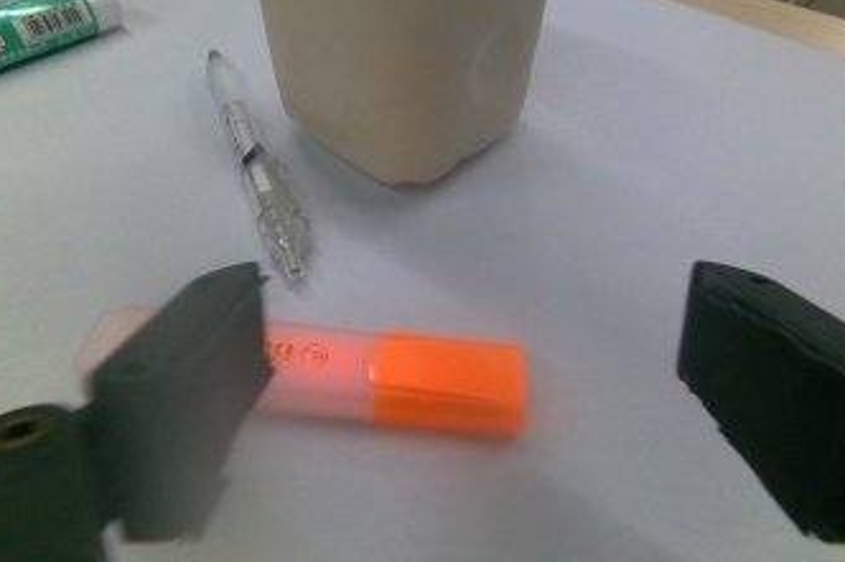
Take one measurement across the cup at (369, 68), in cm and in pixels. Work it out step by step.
True size ≈ 9.2 cm
Edge pixels: (276, 68), (528, 68)
Apparent size = 528 − 276 = 252 px
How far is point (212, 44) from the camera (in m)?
0.28
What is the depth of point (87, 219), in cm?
19.6
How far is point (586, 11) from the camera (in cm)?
31.0
